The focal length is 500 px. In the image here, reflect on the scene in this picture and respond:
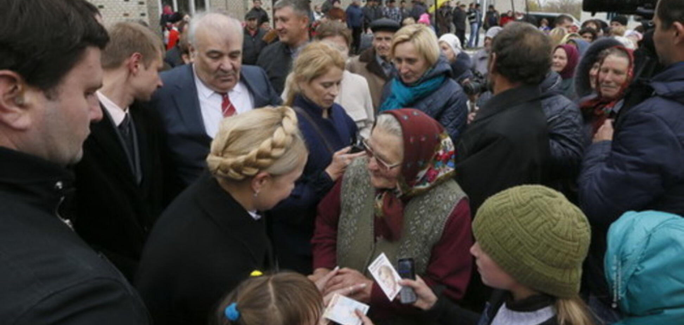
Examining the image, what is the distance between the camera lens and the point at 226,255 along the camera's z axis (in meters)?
1.63

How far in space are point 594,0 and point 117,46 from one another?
10.6ft

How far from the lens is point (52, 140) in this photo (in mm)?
1060

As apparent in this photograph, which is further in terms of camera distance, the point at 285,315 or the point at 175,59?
the point at 175,59

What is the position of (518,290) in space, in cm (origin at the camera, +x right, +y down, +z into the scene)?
(59, 43, 168)

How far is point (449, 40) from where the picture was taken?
655 centimetres

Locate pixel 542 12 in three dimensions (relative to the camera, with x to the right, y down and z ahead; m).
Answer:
(8.93, -6.68, 22.41)

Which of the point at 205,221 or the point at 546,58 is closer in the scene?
the point at 205,221

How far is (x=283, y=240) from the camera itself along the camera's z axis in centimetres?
287

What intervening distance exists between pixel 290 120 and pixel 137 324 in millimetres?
1040

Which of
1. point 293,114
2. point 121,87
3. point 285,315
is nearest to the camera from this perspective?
point 285,315

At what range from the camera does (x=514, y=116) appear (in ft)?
8.24

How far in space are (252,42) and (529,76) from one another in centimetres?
555

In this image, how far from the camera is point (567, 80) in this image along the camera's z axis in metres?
4.96

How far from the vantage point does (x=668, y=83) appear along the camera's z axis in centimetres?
216

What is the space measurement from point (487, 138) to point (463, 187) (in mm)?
275

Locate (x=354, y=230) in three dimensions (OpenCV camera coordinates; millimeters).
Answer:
(57, 317, 2340)

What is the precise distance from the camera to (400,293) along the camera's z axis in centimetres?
204

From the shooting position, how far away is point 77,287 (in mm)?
872

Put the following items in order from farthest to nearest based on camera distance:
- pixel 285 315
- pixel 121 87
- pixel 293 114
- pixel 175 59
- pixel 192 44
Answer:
1. pixel 175 59
2. pixel 192 44
3. pixel 121 87
4. pixel 293 114
5. pixel 285 315

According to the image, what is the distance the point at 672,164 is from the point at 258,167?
1.68 metres

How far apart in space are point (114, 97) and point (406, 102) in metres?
1.95
